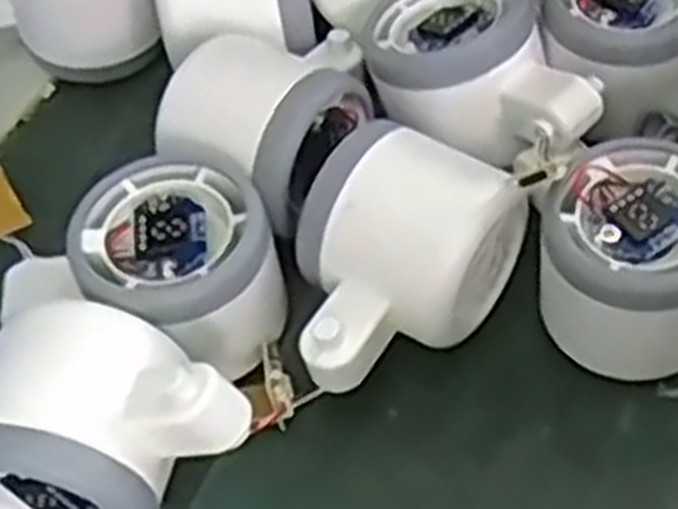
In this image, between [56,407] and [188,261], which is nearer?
[56,407]

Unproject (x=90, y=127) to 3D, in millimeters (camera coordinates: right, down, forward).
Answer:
(-95, -49, 433)

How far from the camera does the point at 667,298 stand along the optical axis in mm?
300

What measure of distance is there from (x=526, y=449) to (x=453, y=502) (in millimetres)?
28

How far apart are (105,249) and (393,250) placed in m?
0.09

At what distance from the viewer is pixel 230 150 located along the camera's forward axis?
1.158ft

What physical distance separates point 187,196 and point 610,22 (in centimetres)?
15.6

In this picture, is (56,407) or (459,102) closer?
(56,407)

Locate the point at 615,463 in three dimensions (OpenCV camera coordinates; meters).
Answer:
(0.082, 0.062, 0.319)

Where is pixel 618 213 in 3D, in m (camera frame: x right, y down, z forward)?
(0.082, -0.012, 0.317)

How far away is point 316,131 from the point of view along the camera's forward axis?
36.4 cm

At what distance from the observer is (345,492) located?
330 millimetres

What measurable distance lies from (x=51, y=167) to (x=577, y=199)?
0.21 metres

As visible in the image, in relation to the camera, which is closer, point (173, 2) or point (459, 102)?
point (459, 102)

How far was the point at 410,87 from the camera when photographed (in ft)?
1.19

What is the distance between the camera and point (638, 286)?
0.30 meters

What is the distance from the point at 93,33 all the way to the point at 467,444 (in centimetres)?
21.4

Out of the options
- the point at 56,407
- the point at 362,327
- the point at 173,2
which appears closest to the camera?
the point at 56,407

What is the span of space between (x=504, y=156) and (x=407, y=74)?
0.04 metres

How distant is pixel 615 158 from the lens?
13.06 inches

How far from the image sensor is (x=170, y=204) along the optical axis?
340 mm

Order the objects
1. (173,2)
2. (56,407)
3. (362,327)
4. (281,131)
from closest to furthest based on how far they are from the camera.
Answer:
1. (56,407)
2. (362,327)
3. (281,131)
4. (173,2)

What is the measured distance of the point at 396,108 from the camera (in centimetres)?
37.3
